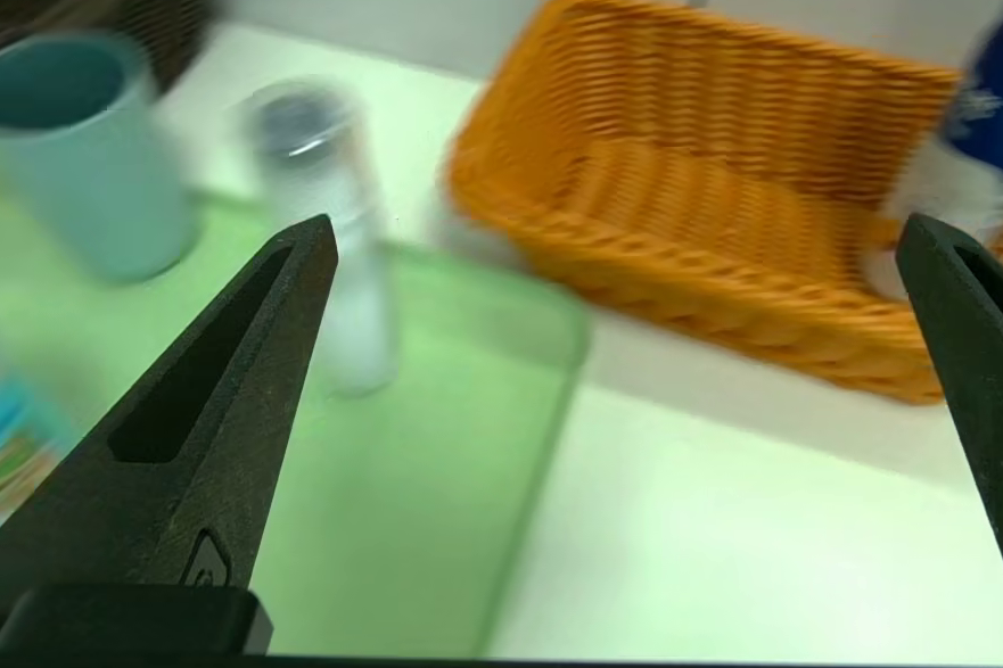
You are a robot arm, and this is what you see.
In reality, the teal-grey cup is 0.07 meters wide.
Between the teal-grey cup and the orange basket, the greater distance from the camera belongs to the orange basket.
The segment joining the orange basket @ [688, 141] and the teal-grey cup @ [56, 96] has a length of 0.33 meters.
